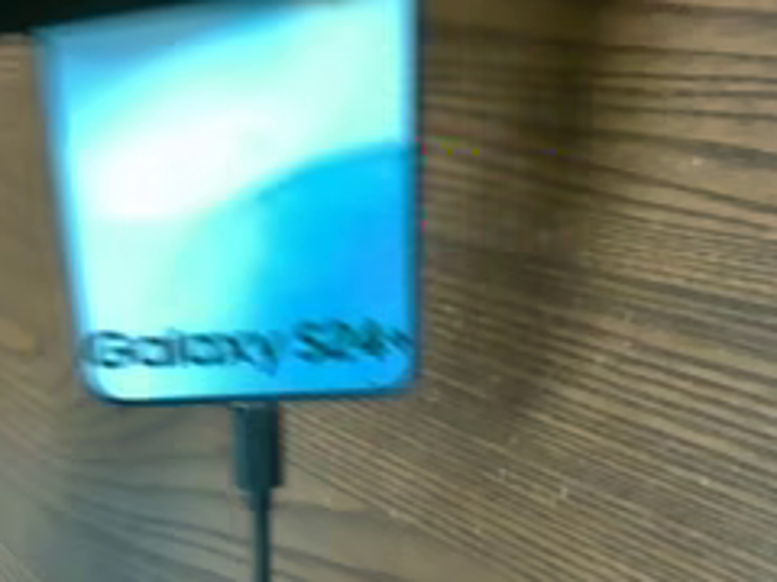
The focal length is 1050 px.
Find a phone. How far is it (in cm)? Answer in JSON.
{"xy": [228, 101], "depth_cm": 21.2}
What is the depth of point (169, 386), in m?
0.233
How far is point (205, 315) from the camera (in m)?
0.228
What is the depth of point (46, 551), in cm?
52.8
